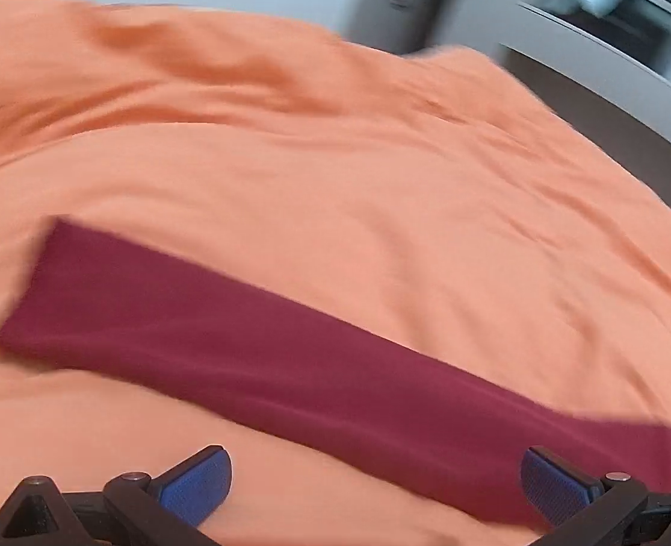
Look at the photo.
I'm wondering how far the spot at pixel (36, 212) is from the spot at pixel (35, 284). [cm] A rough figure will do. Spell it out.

Six centimetres

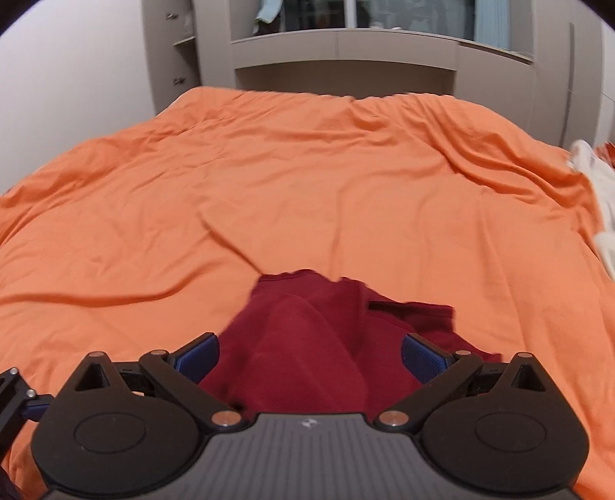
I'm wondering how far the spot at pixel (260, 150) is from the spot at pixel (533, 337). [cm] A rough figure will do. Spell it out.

Seventy-one centimetres

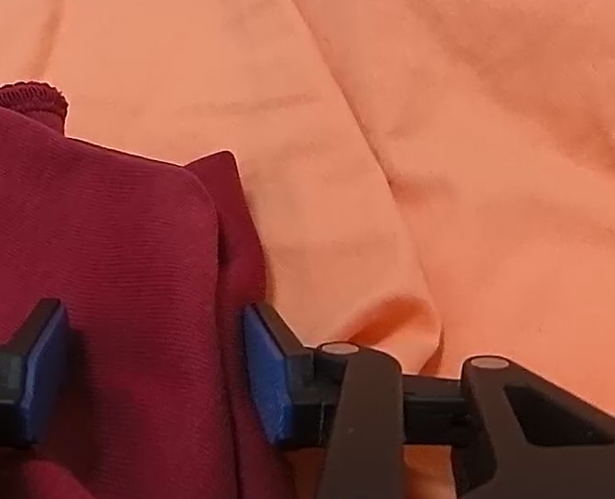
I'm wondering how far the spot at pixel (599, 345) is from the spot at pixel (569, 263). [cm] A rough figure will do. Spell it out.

Three centimetres

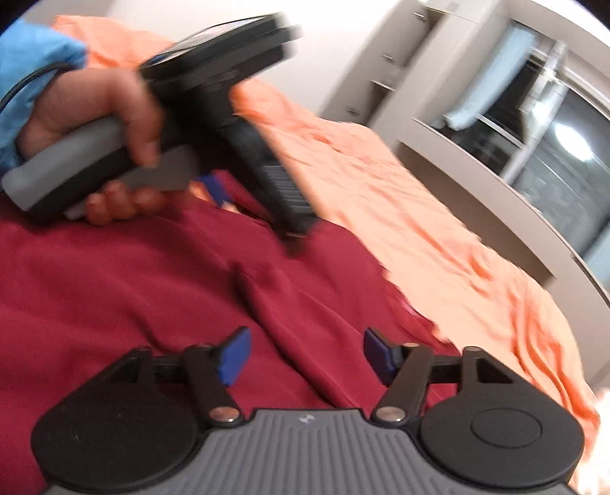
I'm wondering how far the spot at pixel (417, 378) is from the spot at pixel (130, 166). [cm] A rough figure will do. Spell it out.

Eighteen centimetres

